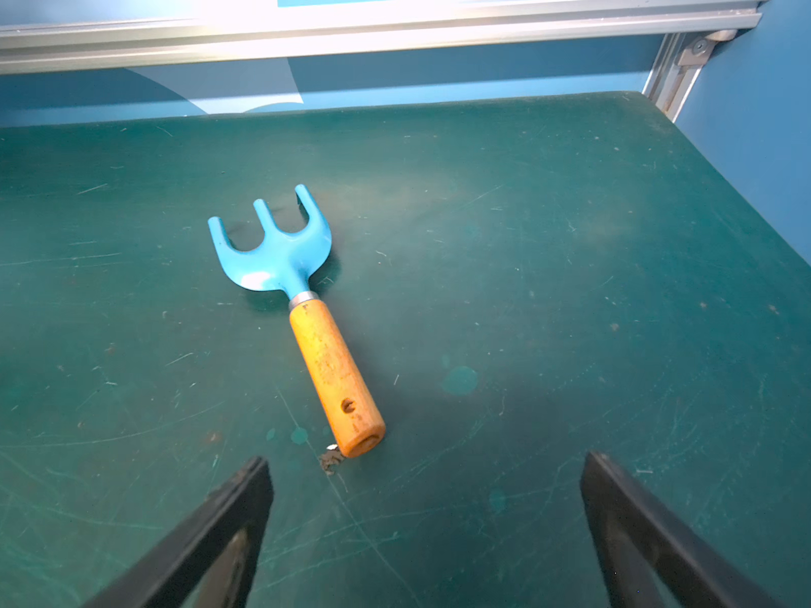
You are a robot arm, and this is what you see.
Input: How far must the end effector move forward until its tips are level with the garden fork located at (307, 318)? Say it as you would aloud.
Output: four inches
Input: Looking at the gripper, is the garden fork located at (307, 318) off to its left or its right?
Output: left
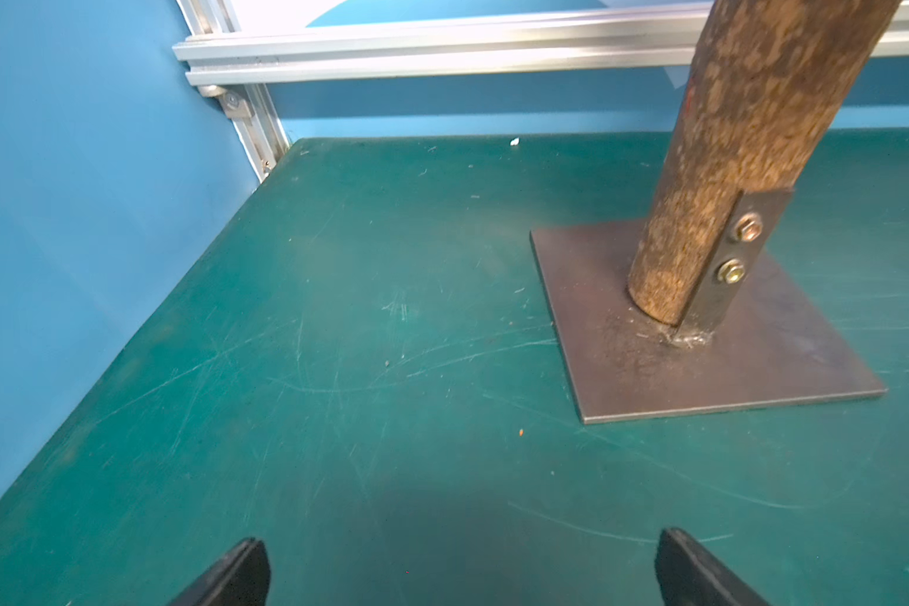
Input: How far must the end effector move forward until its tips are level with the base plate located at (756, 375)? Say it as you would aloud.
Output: four inches
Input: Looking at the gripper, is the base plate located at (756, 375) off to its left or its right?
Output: right
